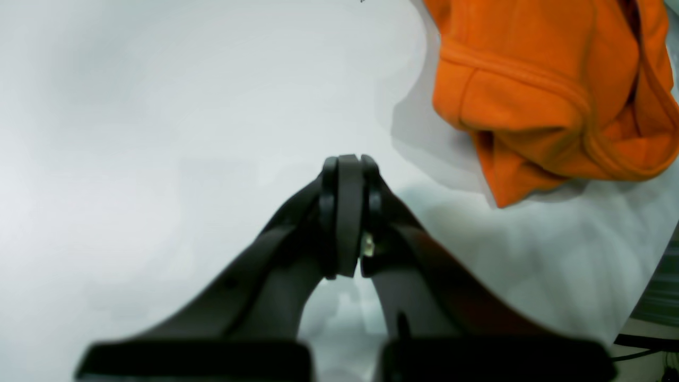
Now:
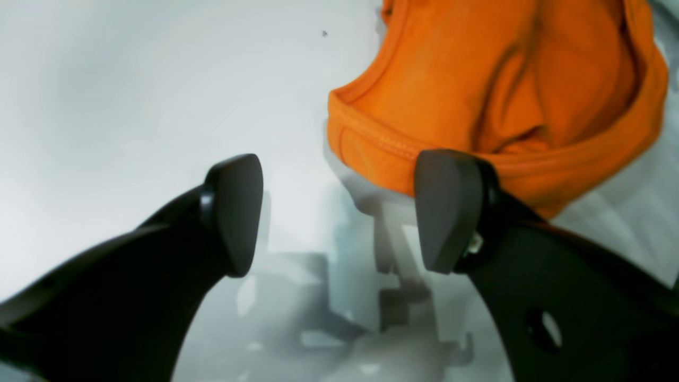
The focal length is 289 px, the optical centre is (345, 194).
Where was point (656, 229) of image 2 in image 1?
[648, 199]
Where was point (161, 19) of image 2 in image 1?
out of view
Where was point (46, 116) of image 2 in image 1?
[109, 56]
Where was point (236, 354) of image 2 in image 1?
hidden
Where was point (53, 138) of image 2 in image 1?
[115, 76]
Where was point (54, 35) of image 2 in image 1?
out of view
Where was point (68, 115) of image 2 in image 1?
[128, 56]
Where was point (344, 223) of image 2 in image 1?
hidden
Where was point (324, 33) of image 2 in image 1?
out of view
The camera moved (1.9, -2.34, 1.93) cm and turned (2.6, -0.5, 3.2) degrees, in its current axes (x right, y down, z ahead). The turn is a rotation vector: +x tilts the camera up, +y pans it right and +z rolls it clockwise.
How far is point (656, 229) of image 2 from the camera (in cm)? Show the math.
Same point in image 1: (648, 199)
Lens distortion: too large to triangulate
Depth ≈ 19.1 cm
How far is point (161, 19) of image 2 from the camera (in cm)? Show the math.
Same point in image 1: out of view, so can't triangulate
Depth ≈ 16.5 cm
